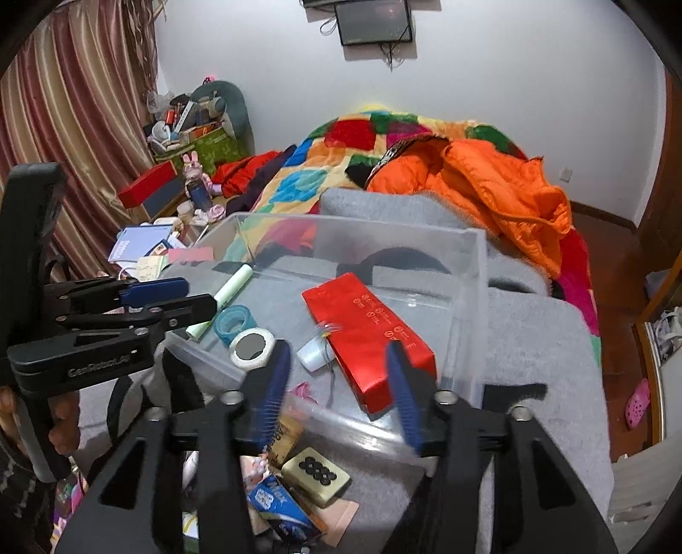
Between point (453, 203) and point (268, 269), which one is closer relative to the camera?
point (268, 269)

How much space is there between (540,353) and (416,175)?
1.154 ft

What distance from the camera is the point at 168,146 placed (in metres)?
1.396

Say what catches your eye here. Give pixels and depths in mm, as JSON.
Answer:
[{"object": "small white bottle", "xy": [313, 354], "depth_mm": 194}, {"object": "grey blanket", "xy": [533, 341], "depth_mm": 172}]

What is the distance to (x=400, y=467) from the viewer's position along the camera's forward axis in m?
0.135

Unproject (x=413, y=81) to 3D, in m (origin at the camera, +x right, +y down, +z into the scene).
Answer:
(0.449, -1.163, 1.144)

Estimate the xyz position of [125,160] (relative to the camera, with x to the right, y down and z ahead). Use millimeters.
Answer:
(-1456, -849, 1228)

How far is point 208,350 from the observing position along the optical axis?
0.748ft

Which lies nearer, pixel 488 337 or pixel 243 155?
pixel 488 337

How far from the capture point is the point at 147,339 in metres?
0.095

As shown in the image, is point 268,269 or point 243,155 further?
point 243,155

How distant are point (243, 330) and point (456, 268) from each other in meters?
0.190

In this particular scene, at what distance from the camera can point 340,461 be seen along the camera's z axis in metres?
0.144

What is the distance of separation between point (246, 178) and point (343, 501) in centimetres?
120.0

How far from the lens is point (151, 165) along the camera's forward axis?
4.742 feet

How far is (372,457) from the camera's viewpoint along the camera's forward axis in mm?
143

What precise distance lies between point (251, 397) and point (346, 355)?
0.329 ft

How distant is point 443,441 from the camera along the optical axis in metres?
0.061
